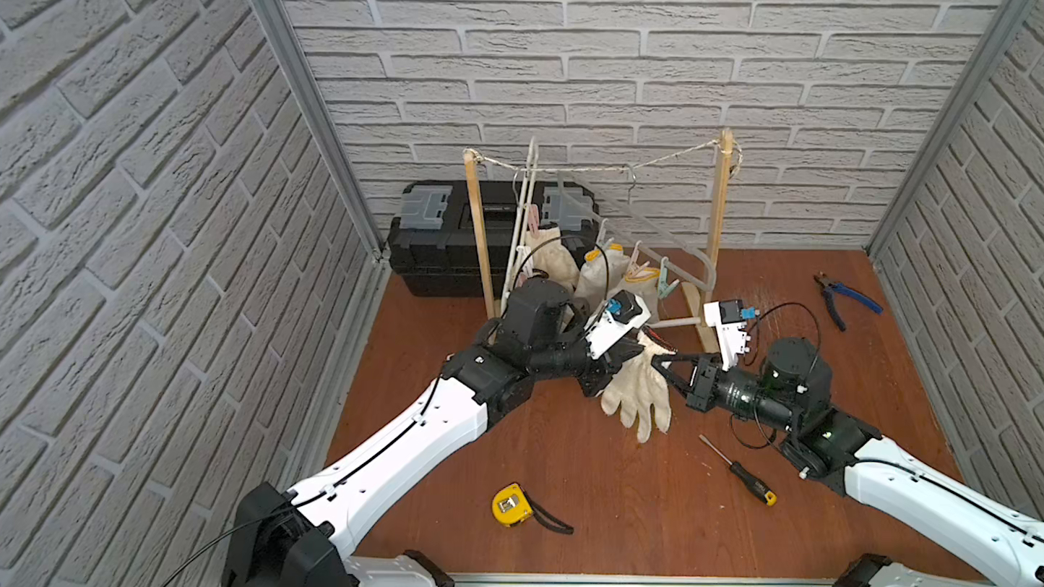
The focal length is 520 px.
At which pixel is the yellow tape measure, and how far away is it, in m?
(511, 504), 0.832 m
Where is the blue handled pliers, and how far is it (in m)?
(830, 288), 1.147 m
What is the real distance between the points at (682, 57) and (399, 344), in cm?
76.7
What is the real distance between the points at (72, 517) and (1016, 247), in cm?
129.9
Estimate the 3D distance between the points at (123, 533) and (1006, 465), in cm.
125.5
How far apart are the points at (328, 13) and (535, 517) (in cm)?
89.5
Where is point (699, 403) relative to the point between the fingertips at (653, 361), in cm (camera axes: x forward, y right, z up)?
-8.3, 4.9, -4.3
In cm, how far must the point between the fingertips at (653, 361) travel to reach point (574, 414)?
28.3
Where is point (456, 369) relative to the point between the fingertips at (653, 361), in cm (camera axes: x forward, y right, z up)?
-18.3, -22.7, 1.3
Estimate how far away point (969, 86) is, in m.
0.926
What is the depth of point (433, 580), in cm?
64.4
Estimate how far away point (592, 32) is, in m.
0.892
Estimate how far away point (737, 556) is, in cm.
81.1
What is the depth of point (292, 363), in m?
0.946
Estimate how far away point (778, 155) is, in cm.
108.6
